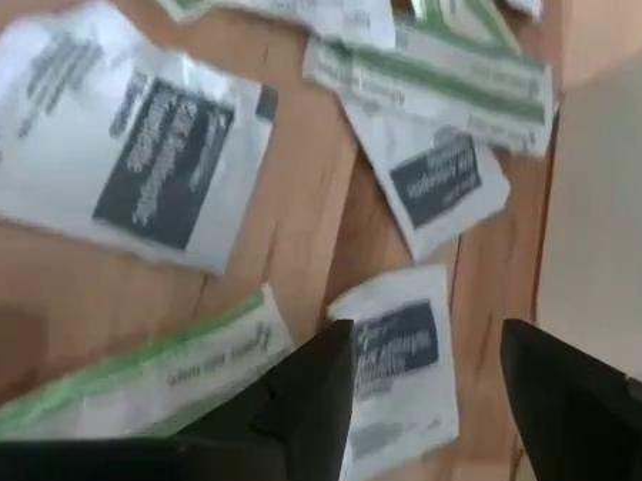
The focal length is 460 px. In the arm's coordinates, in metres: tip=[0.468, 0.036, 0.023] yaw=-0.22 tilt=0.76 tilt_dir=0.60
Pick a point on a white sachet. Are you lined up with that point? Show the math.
White sachet: at (397, 307)
Spot straight below the gripper: (378, 334)
Error right in the picture ≈ 0.006 m
Error up in the picture ≈ 0.008 m
Picture right, in the arm's axes = (cos(yaw), sin(yaw)) = (cos(-0.22), sin(-0.22)) = (0.976, -0.218)
Picture up, in the arm's axes = (-sin(yaw), cos(yaw)) = (0.218, 0.976)
Move = error right * picture right + error up * picture up = 0.006 * (0.976, -0.218) + 0.008 * (0.218, 0.976) = (0.008, 0.006) m
New position = tip + move = (0.468, 0.036) + (0.008, 0.006) = (0.476, 0.042) m
Length of the move = sqrt(0.008^2 + 0.006^2) = 0.010 m
Lined up (within 0.02 m)? 0.010 < 0.02, so yes
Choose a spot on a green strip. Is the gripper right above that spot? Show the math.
Green strip: at (94, 380)
Spot straight below the gripper: (378, 334)
Error right in the picture ≈ -0.068 m
Error up in the picture ≈ -0.009 m
Picture right, in the arm's axes = (cos(yaw), sin(yaw)) = (cos(-0.22), sin(-0.22)) = (0.976, -0.218)
Picture up, in the arm's axes = (-sin(yaw), cos(yaw)) = (0.218, 0.976)
Move = error right * picture right + error up * picture up = -0.068 * (0.976, -0.218) + (-0.009) * (0.218, 0.976) = (-0.068, 0.006) m
New position = tip + move = (0.468, 0.036) + (-0.068, 0.006) = (0.400, 0.042) m
Length of the move = sqrt((-0.068)^2 + 0.006^2) = 0.068 m
Lined up (within 0.02 m)? 0.068 >= 0.02, so no
